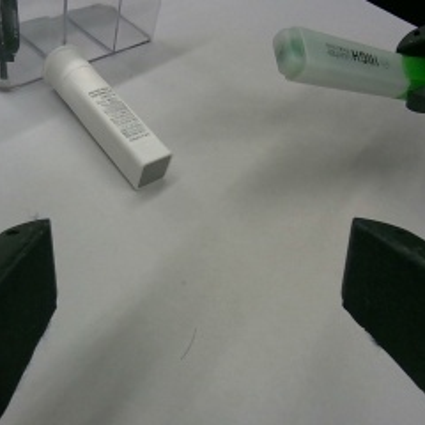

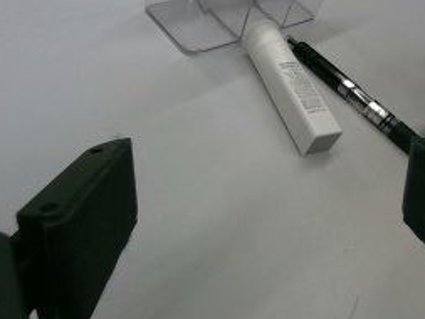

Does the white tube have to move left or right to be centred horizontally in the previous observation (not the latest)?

right

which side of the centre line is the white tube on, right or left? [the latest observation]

right

